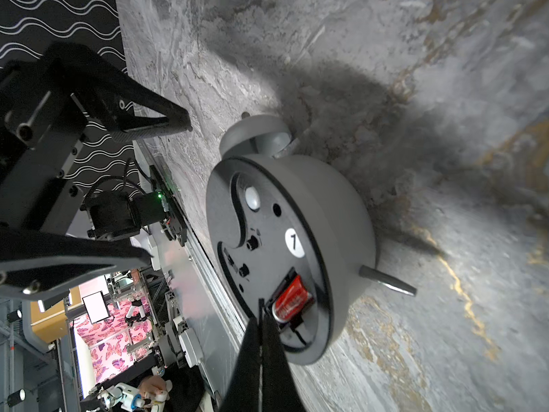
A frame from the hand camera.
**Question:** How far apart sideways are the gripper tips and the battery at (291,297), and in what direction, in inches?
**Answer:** Right: 0.5 in

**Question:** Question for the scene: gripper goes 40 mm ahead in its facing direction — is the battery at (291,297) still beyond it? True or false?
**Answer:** False

